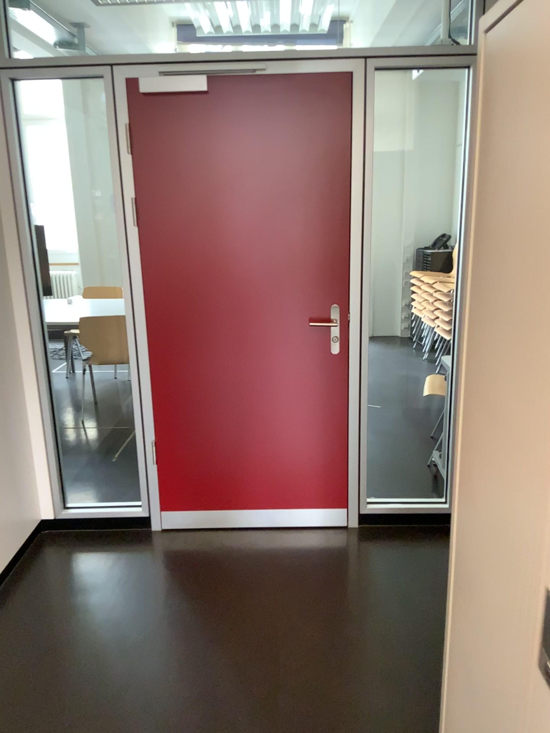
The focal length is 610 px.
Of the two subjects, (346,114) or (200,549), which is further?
(200,549)

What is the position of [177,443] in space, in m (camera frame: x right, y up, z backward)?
(-0.47, -0.41, -2.94)

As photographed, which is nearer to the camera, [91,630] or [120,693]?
[120,693]

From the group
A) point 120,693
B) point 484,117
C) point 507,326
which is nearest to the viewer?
point 507,326

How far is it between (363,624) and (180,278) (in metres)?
1.64

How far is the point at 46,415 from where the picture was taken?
2938 millimetres

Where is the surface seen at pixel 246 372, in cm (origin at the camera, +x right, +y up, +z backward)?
(-13, -6, -284)

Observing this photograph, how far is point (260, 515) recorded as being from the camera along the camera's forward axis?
2.99 m

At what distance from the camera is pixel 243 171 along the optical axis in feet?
8.62

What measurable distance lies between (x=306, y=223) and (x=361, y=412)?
0.89m

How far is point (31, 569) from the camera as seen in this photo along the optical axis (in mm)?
2729

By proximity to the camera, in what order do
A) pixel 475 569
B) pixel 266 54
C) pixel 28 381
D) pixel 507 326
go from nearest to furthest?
pixel 507 326 → pixel 475 569 → pixel 266 54 → pixel 28 381

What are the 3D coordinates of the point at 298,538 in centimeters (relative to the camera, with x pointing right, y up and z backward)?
(12, -88, -295)

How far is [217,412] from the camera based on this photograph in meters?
2.89

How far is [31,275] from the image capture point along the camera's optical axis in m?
2.81

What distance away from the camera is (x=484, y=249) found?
110cm

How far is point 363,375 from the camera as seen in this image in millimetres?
2801

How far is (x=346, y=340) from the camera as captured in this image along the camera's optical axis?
109 inches

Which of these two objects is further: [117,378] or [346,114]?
[117,378]

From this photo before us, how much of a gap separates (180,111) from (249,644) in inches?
84.7

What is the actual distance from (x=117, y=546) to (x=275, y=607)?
34.9 inches

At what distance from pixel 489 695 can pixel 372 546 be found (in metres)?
1.81

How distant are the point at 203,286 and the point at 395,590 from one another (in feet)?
5.09
